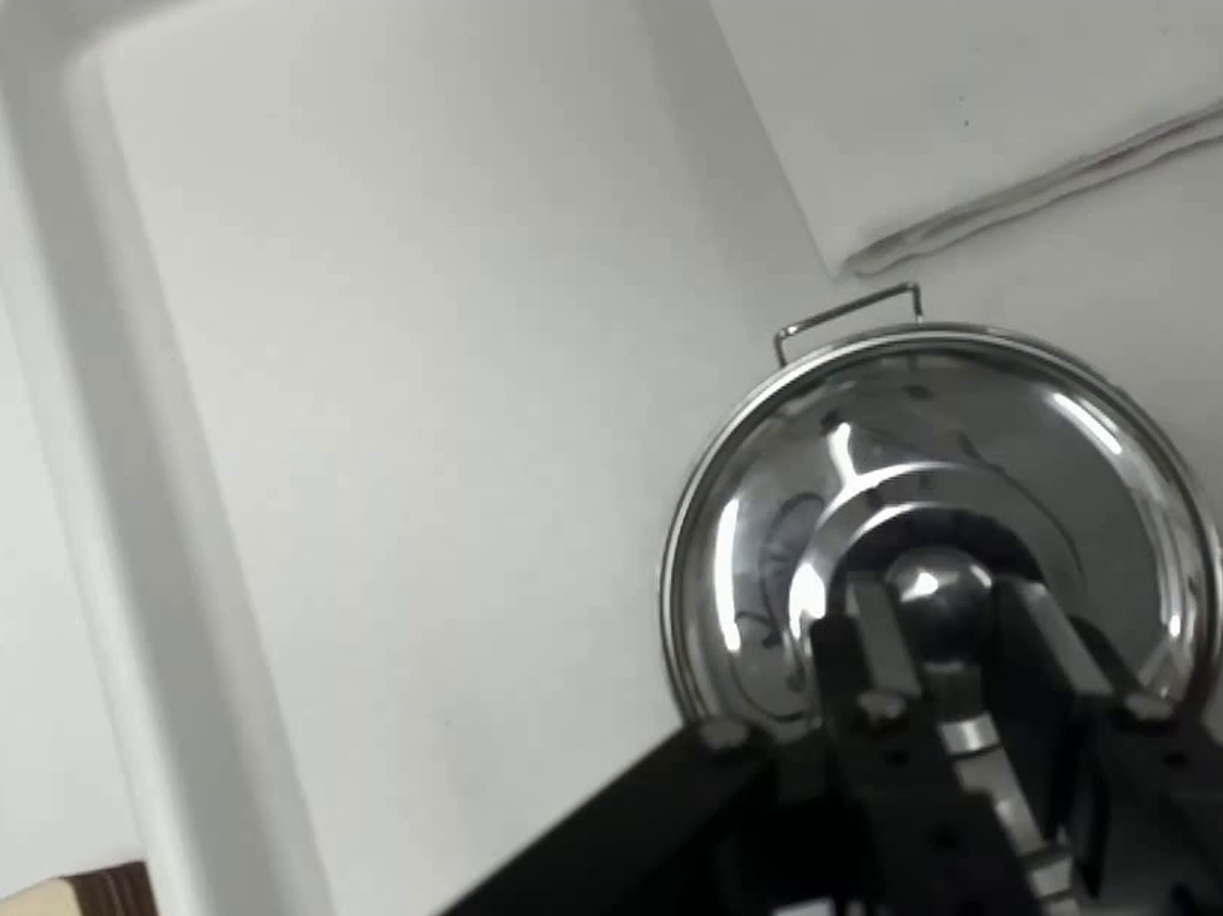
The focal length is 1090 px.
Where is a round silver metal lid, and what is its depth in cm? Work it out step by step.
Position in the image: (938, 436)
Edges: (668, 541), (1203, 505)
Size in the image = sqrt((1203 - 668)**2 + (541 - 505)**2) = 536 px
Physical size ~ 9.8 cm
Distance from the camera = focal length * physical size / size in the image = 1090 * 9.8 / 536 = 19.9 cm
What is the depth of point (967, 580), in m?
0.19
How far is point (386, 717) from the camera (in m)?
0.27
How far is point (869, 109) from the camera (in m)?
0.26
